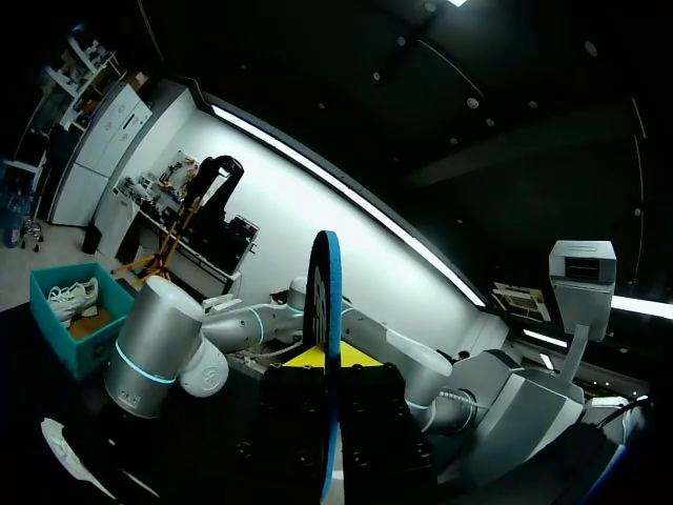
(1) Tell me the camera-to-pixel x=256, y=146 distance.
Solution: 2.91 m.
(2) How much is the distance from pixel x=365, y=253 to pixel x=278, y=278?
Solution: 1.36 m.
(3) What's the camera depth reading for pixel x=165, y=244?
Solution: 2.17 m.
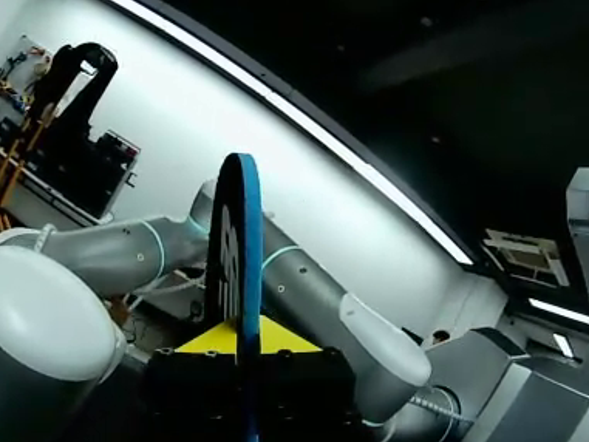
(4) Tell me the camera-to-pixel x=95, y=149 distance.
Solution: 2.25 m.
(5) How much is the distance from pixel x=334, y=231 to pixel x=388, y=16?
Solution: 2.30 m.
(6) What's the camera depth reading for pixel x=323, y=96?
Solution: 3.08 m.
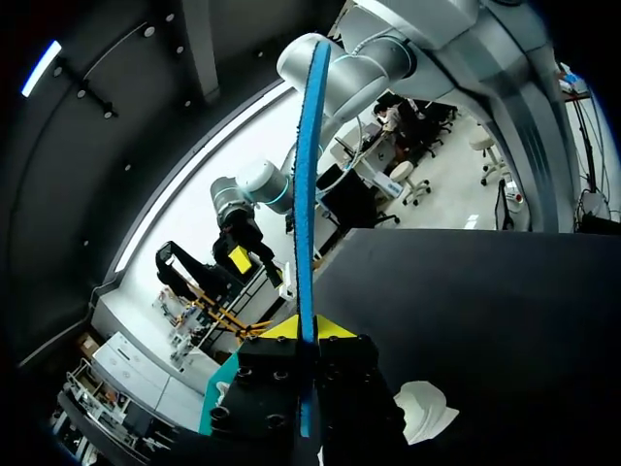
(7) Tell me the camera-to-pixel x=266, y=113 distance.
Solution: 3.00 m.
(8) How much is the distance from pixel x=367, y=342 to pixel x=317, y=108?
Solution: 0.10 m.
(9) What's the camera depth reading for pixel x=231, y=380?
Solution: 0.64 m.
